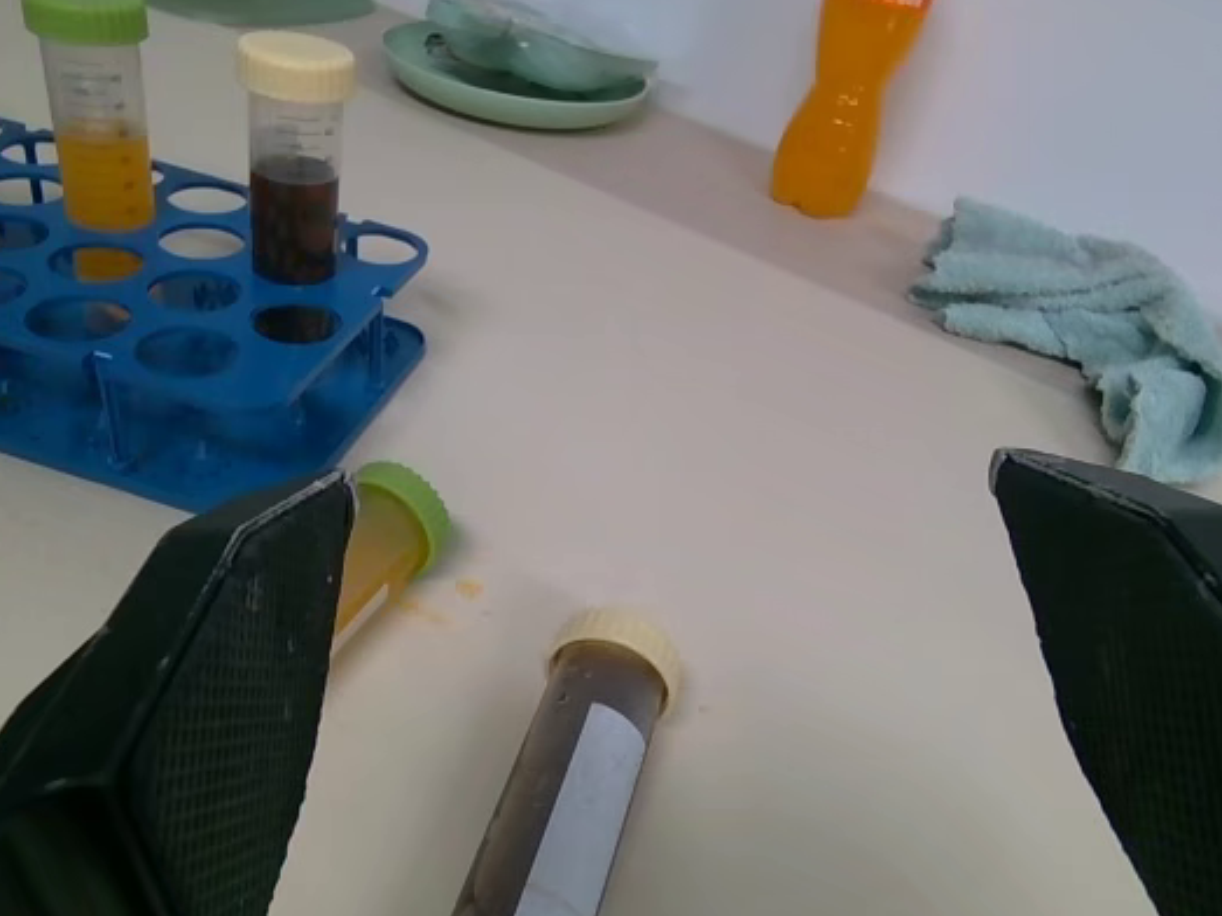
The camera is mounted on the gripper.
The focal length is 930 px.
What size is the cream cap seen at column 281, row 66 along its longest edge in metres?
I'd put the cream cap seen at column 281, row 66 at 0.035 meters.
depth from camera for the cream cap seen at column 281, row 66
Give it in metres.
That's 0.266 meters.
